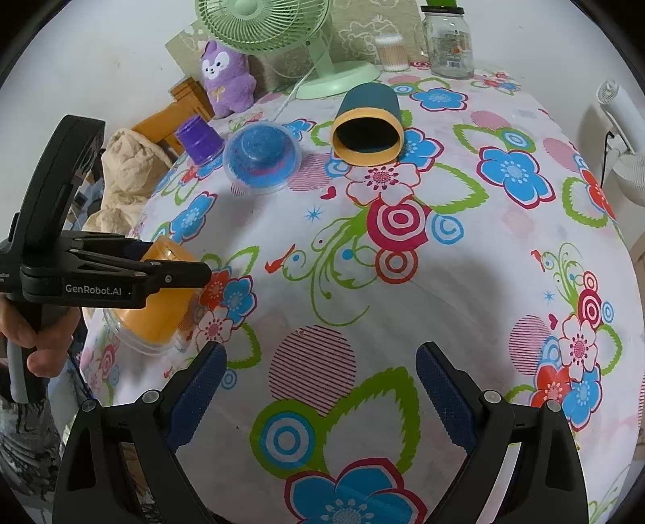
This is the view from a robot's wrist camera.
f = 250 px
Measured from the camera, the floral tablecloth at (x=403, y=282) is 0.156 m away.
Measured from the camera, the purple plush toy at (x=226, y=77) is 0.382 m away.
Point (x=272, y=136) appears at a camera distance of 0.235 m.
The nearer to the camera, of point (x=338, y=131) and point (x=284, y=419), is point (x=284, y=419).
